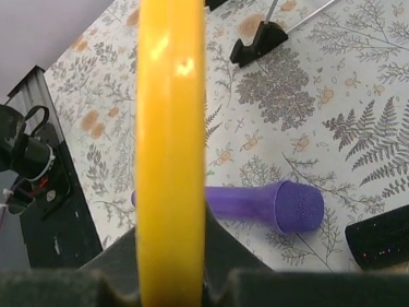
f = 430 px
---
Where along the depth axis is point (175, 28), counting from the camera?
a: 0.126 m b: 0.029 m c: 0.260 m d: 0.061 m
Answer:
d
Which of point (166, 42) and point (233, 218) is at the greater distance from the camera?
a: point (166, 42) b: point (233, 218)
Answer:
b
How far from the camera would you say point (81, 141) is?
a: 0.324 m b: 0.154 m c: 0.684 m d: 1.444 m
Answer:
c
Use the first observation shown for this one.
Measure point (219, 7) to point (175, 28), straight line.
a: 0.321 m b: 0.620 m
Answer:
b
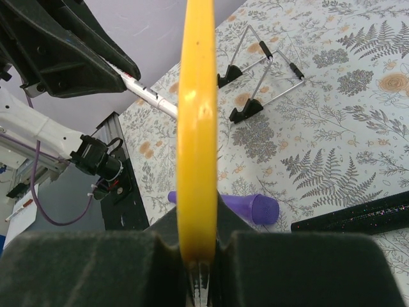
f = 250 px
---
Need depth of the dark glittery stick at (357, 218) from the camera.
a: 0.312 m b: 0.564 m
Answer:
a
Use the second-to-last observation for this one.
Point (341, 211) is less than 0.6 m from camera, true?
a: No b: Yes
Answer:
b
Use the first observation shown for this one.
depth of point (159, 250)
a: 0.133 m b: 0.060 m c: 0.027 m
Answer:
b
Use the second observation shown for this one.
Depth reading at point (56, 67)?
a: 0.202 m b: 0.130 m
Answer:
a
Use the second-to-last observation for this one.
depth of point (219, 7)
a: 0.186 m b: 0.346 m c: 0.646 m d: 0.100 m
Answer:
c
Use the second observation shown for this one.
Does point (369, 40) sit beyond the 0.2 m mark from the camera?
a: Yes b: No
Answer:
a
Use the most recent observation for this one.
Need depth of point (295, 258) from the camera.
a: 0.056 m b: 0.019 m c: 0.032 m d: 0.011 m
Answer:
c
